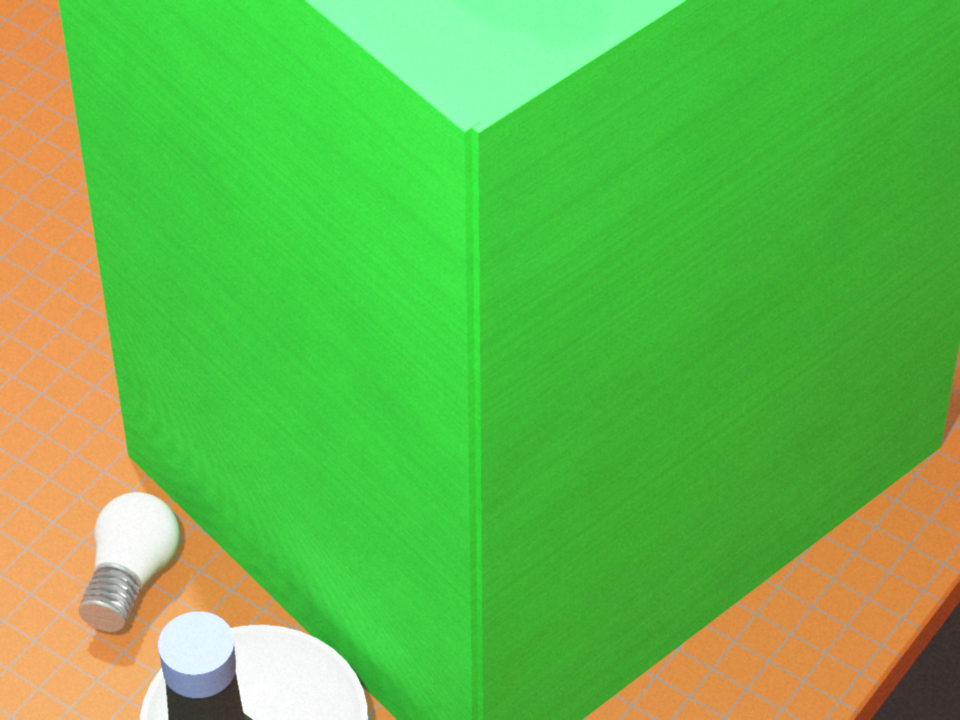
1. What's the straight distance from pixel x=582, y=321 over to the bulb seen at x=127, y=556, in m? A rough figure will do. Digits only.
0.4
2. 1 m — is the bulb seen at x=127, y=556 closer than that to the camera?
no
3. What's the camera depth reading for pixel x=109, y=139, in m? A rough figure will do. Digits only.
1.4
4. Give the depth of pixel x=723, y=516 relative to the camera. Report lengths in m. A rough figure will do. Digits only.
1.5
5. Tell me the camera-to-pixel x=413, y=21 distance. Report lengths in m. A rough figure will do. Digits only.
1.2
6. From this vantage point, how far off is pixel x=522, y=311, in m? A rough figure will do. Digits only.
1.3
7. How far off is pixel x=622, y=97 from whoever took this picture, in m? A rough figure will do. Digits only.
1.2
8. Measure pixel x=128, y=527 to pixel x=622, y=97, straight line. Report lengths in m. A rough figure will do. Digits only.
0.5
